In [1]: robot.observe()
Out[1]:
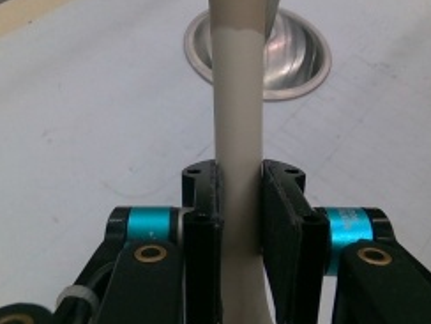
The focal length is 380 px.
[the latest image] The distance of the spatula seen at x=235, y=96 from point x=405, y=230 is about 24.6 centimetres.
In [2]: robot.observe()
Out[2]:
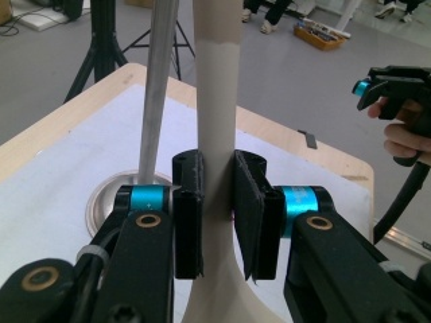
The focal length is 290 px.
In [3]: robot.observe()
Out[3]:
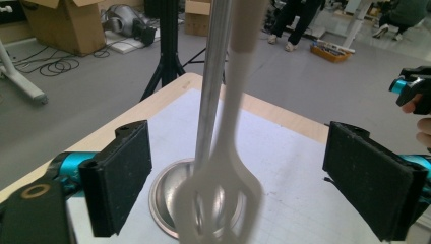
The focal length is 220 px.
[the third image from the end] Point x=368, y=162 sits 32.5 centimetres from the camera.
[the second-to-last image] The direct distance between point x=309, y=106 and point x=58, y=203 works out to 186.3 centimetres.
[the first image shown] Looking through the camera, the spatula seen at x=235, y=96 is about 9.9 centimetres away.
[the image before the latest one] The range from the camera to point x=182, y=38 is 226.3 centimetres.
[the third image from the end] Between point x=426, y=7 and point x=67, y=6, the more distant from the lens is point x=426, y=7.
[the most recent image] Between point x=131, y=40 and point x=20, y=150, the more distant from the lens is point x=131, y=40.
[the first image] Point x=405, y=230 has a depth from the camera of 29.1 centimetres.
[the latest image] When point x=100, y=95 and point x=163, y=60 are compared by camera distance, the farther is point x=100, y=95.
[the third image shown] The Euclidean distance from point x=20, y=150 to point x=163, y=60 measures 88.0 centimetres.
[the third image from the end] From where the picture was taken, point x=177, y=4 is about 42.3 centimetres away.
